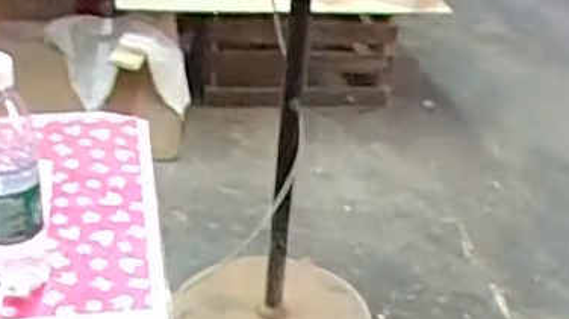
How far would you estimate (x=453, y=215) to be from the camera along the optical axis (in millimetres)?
2019

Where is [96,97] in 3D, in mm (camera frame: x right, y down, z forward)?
(-501, -165, 2245)

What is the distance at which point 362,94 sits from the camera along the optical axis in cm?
259.0

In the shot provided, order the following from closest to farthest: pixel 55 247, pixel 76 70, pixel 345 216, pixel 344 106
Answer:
pixel 55 247
pixel 345 216
pixel 76 70
pixel 344 106

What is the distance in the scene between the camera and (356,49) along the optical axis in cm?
245.5

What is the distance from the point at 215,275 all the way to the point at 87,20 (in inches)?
36.09

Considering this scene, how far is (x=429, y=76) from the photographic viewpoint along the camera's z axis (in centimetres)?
281.8

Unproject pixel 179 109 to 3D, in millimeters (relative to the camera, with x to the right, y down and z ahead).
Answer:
(-289, -137, 2318)

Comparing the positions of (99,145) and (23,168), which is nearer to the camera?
(23,168)

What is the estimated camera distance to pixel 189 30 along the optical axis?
238.1 centimetres

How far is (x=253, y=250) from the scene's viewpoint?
1843 millimetres

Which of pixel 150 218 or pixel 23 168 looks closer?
pixel 23 168

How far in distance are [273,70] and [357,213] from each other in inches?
23.49

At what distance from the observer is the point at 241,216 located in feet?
6.62

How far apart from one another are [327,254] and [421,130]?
598 mm

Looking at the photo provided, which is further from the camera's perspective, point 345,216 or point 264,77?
point 264,77

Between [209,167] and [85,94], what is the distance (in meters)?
0.39

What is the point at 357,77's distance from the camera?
2.61 metres

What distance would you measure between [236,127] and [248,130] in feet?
0.12

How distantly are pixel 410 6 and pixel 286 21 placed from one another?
39.7cm

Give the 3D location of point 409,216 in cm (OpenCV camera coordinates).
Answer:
(29.9, 13.8, 201.4)

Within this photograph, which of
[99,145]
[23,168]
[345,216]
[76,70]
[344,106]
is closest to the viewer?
[23,168]

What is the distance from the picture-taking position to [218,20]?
2.31 metres
